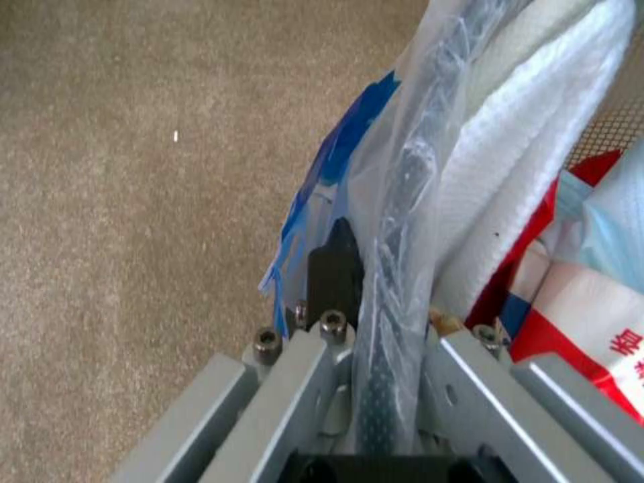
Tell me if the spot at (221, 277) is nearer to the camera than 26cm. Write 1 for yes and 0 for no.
0
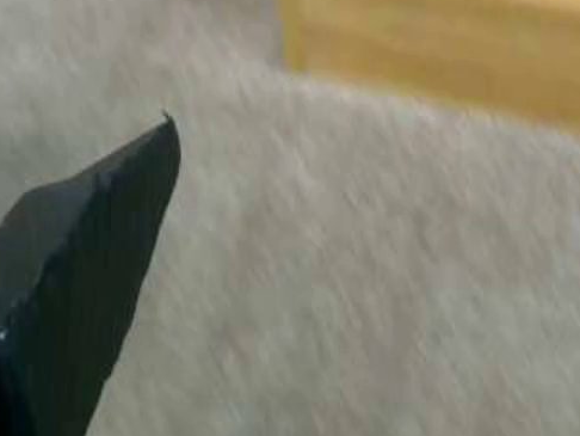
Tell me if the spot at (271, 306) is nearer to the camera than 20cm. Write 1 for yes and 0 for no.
0
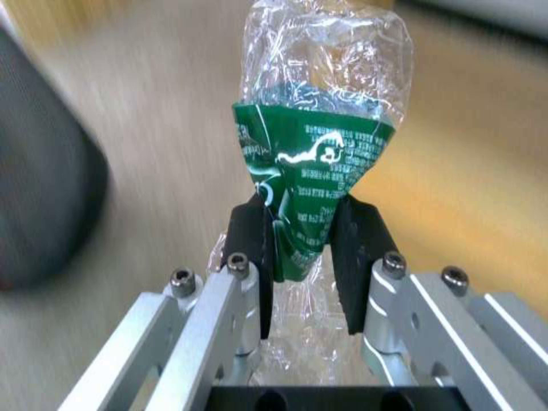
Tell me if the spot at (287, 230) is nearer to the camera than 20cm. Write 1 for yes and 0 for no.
1
